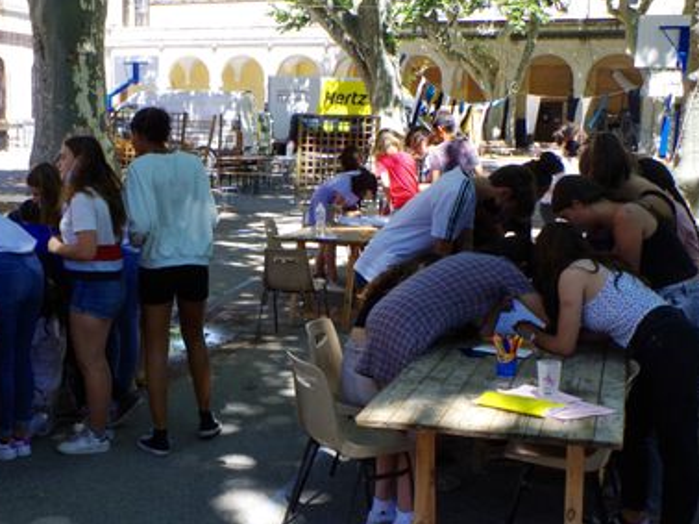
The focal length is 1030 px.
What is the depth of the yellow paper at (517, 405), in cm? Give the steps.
Edges: (479, 395), (552, 409)
Real span ≈ 25.8 cm
Span in pixels = √((552 − 479)² + (409 − 395)²) = 74 px
Depth = focal length × real span / span in pixels = 1030 × 25.8 / 74 = 359.1 cm
